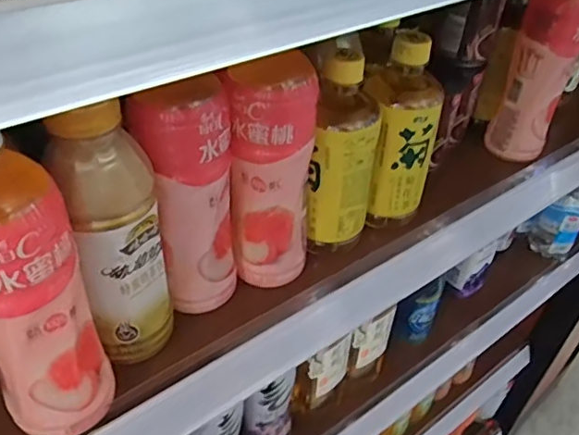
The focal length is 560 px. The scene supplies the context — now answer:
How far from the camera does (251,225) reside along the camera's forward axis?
1.409 feet

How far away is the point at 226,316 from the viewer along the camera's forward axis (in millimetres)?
459

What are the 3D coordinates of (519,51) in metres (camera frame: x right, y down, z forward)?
(0.239, -0.172, 0.585)

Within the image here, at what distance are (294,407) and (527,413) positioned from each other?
110.3cm

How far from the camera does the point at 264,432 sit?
0.611 m

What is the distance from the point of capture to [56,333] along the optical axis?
302 millimetres

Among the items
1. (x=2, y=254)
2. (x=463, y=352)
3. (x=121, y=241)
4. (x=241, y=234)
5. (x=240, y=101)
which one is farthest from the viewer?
(x=463, y=352)

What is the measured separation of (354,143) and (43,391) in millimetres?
268

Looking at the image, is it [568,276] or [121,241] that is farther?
[568,276]

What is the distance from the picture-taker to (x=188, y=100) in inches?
13.71

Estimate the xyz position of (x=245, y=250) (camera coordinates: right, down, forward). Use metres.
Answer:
(-0.035, 0.026, 0.444)

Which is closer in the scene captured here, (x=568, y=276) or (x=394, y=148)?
(x=394, y=148)

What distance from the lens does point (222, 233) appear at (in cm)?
41.7

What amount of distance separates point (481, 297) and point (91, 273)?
76.2 cm

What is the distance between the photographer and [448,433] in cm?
111.4

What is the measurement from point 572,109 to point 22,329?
691 mm

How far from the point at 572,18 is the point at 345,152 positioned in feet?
0.942

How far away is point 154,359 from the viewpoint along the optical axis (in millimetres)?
407

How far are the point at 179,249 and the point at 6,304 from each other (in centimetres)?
13.5

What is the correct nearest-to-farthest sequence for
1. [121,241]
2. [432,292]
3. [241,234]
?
[121,241], [241,234], [432,292]

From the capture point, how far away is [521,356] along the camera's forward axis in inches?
45.47

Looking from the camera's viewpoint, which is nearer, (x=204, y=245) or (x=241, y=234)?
(x=204, y=245)

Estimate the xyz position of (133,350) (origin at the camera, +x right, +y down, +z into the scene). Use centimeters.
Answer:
(-10.9, 9.3, 38.9)
